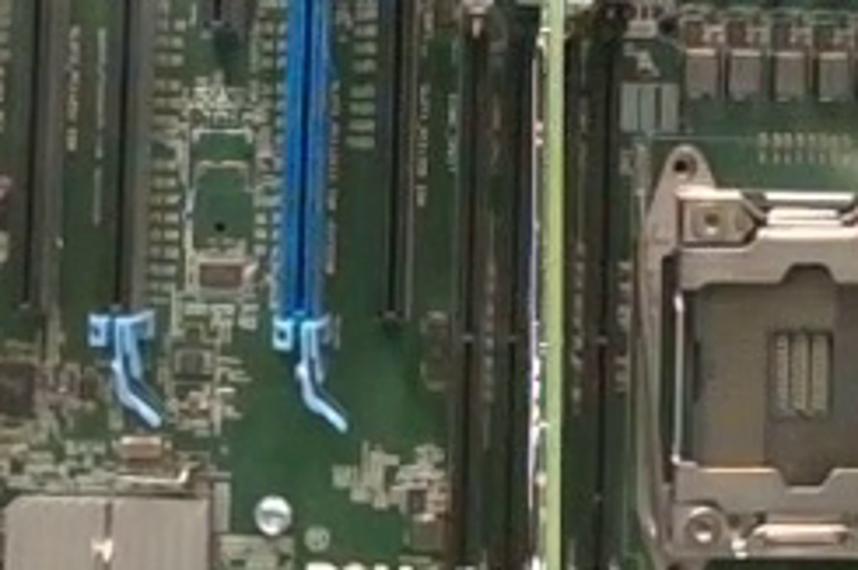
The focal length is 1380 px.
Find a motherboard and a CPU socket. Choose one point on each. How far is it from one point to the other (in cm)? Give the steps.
Motherboard: at (330, 141), depth ≈ 31.9 cm
CPU socket: at (807, 428), depth ≈ 31.7 cm
Gap across the image ≈ 12.8 cm
Depth gap = 31.9 - 31.7 = 0.2 cm
Total distance = √(gap across the image² + depth gap²) = √(12.8² + 0.2²) = 12.8 cm
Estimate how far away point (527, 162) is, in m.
0.318
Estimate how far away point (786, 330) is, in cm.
31.8
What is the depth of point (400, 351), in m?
0.318
